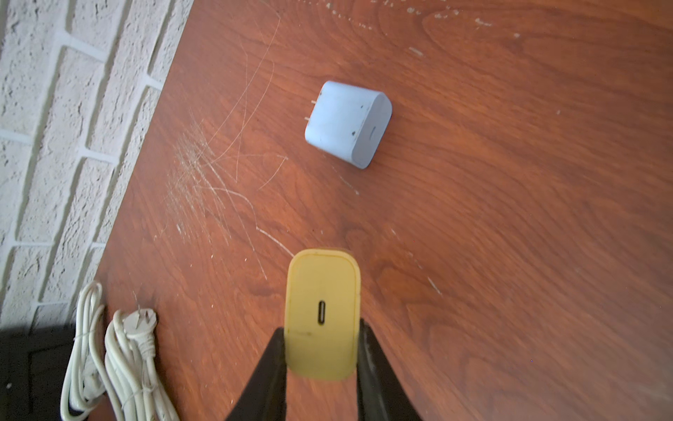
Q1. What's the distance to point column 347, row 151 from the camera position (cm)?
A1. 13.7 cm

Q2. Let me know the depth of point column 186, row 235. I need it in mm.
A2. 281 mm

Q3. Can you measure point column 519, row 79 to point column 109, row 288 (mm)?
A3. 604 mm

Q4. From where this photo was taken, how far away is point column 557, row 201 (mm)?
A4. 105 mm

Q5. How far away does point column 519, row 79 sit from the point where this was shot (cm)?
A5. 11.7 cm

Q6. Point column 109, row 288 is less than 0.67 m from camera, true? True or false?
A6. true

